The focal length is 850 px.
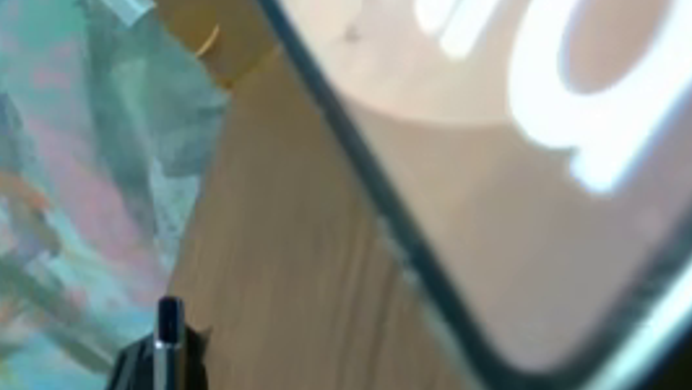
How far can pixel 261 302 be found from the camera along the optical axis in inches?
19.27

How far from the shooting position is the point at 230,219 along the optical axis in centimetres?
60.6

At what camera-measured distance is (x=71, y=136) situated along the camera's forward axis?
900 mm

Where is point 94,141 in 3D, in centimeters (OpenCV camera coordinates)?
(-27.2, -6.0, 90.0)

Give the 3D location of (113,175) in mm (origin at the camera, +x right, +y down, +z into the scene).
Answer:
(-260, -24, 930)

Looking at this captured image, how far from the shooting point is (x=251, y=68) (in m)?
0.814

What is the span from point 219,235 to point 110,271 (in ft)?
1.570

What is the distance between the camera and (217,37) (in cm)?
80.1

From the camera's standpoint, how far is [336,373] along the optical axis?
39.8cm

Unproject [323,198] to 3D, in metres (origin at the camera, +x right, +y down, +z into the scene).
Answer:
(-0.015, 0.003, 0.530)

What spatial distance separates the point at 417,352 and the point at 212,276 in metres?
0.224

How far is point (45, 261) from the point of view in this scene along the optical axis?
3.379 feet

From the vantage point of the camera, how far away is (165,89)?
851mm

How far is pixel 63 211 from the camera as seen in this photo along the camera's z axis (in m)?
0.973
